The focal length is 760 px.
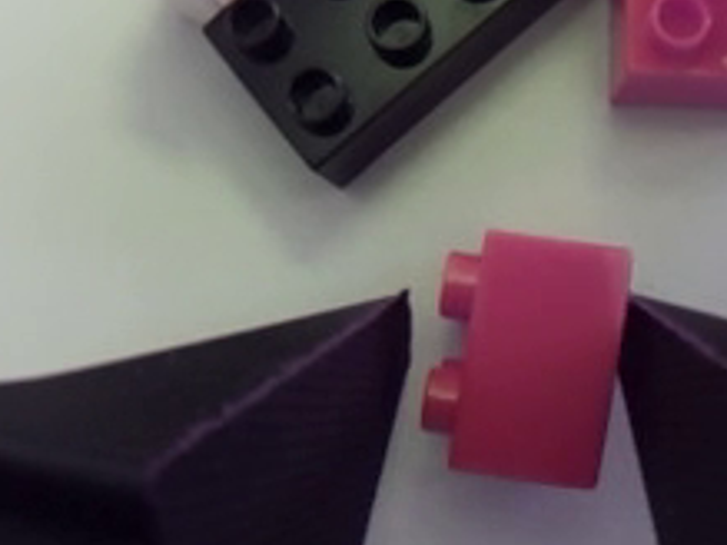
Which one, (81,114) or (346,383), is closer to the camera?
(346,383)

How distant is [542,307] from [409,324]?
0.03 meters

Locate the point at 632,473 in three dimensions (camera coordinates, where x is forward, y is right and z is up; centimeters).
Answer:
(11.8, 4.3, -3.5)

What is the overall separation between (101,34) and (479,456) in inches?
4.22

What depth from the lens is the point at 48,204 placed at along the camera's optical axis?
5.55 inches

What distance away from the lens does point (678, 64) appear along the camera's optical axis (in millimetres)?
100

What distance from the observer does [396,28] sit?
0.370 ft

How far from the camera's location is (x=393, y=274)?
127mm

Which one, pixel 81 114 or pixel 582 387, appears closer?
pixel 582 387

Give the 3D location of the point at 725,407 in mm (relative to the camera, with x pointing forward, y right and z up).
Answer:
(60, 31, -13)

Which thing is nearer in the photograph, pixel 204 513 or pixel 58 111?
pixel 204 513

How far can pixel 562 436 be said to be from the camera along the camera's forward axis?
9.0 cm

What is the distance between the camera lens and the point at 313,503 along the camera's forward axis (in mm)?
72

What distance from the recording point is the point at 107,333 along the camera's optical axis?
137 mm

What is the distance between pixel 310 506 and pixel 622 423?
6.7cm

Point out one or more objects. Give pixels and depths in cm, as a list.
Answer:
- small red brick [542, 370]: 9.0 cm

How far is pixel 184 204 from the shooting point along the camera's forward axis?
13.5 centimetres
